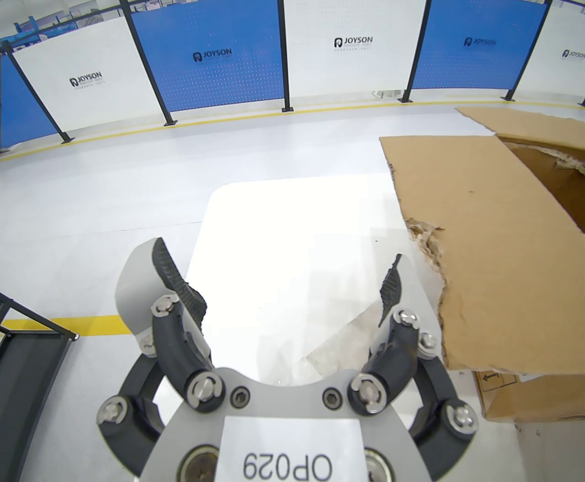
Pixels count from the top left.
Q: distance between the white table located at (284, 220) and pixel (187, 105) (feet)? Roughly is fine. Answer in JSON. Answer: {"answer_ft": 9}
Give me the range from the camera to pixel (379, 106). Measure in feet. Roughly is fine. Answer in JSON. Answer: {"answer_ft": 8}
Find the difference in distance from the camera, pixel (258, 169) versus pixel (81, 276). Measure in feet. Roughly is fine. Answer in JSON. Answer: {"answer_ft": 2}
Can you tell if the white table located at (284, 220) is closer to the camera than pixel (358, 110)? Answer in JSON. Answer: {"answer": true}
